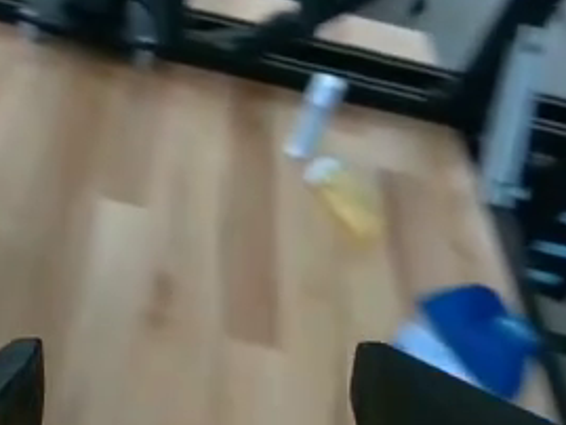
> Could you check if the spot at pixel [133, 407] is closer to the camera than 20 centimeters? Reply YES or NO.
NO
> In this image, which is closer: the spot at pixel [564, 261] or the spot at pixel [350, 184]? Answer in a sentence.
Of the spot at pixel [564, 261] and the spot at pixel [350, 184], the camera is closer to the spot at pixel [350, 184].
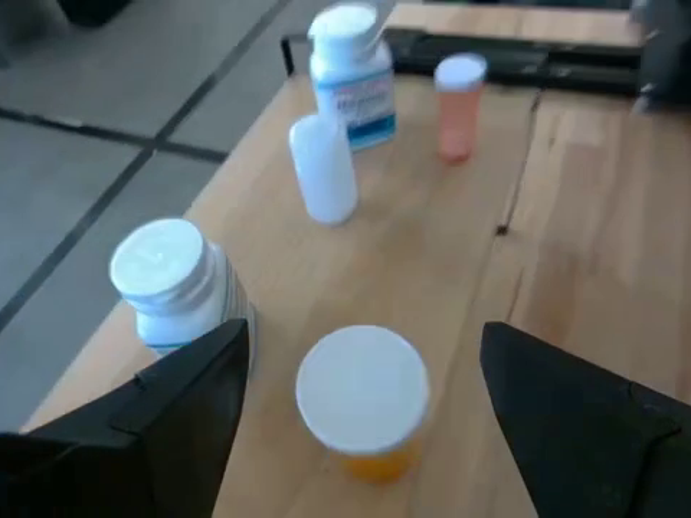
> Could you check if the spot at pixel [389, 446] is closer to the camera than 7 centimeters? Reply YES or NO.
NO
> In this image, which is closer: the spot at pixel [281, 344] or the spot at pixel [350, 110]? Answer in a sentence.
Of the spot at pixel [281, 344] and the spot at pixel [350, 110], the camera is closer to the spot at pixel [281, 344].
